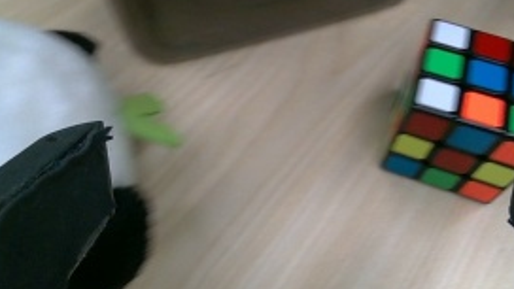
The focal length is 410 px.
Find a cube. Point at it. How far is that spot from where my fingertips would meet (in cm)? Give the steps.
Where the fingertips would meet: pixel (308, 142), depth ≈ 11.4 cm
Cube: pixel (471, 112), depth ≈ 16.5 cm
Ahead = object depth − fingertip depth = 16.5 − 11.4 = 5.1 cm
Right of the fingertips ≈ 7.0 cm
Down from the fingertips ≈ -0.9 cm
Distance = √(ahead² + right² + down²) = √(5.1² + 7.0² + (-0.9)²) = 8.7 cm
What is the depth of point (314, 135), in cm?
22.5
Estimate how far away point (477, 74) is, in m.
0.18
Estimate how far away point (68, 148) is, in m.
0.08
